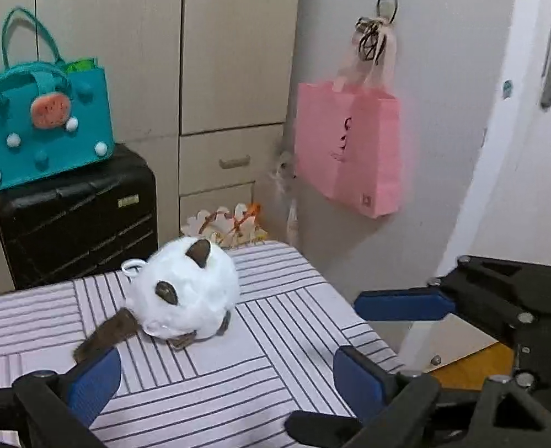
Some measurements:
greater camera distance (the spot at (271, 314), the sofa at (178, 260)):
sofa not found
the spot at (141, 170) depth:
32.6 inches
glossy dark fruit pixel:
no glossy dark fruit visible
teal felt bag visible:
true
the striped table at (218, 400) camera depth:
10.2 inches
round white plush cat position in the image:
(187, 295)
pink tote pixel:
(351, 147)
